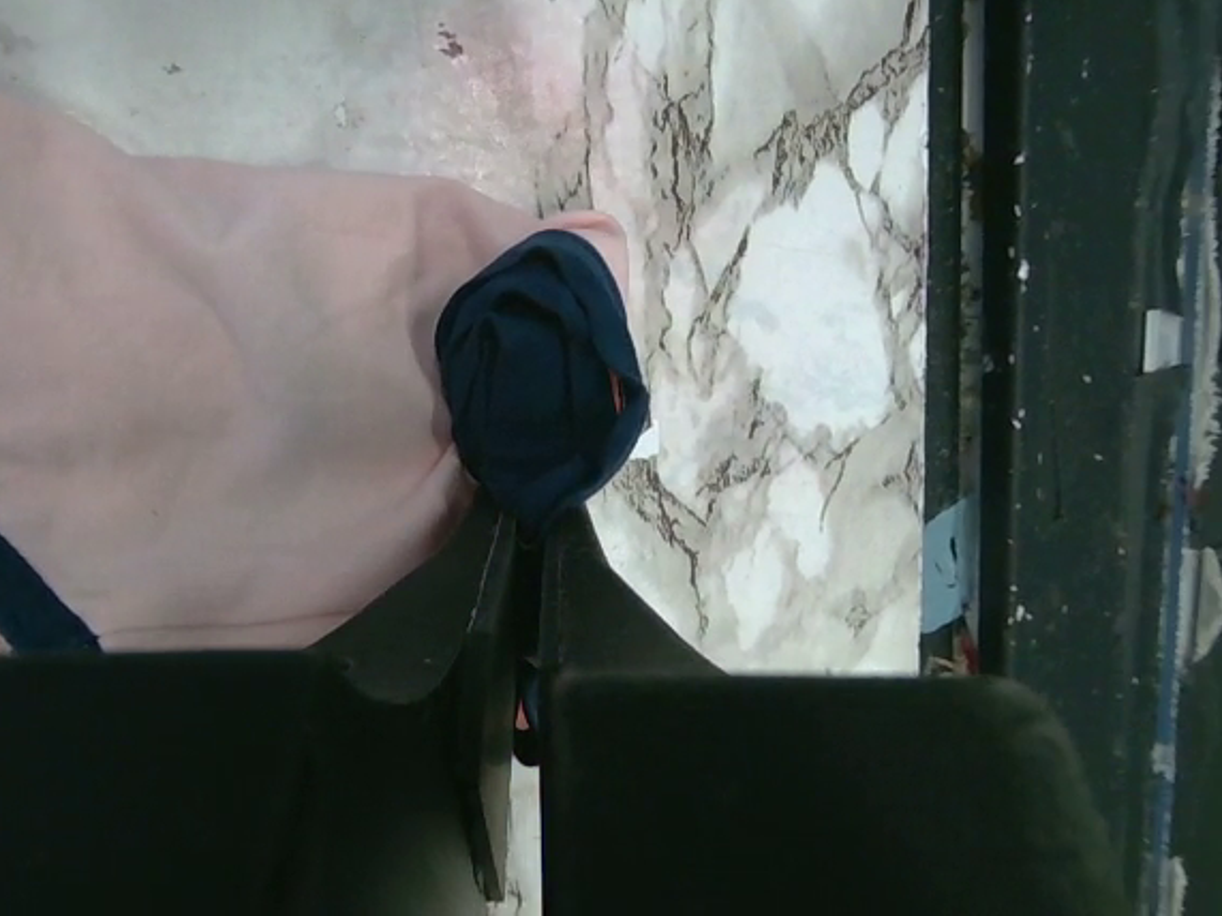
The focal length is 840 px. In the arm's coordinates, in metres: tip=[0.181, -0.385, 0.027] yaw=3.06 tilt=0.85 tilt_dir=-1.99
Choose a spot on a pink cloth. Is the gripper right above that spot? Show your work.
Pink cloth: pixel (161, 364)
Going straight down, the gripper lands at: (511, 507)
Error right in the image ≈ -0.058 m
Error up in the image ≈ 0.027 m
Image right, in the arm's axes = (cos(yaw), sin(yaw)) = (cos(3.06), sin(3.06)) = (-0.997, 0.082)
Image up, in the arm's axes = (-sin(yaw), cos(yaw)) = (-0.082, -0.997)
Move = error right × image right + error up × image up = -0.058 × (-0.997, 0.082) + 0.027 × (-0.082, -0.997) = (0.056, -0.032) m
Goal = tip + move = (0.181, -0.385) + (0.056, -0.032) = (0.237, -0.417) m
Distance to move = √(0.056² + (-0.032)²) = 0.064 m
Lined up (within 0.02 m)? 0.064 ≥ 0.02, so no
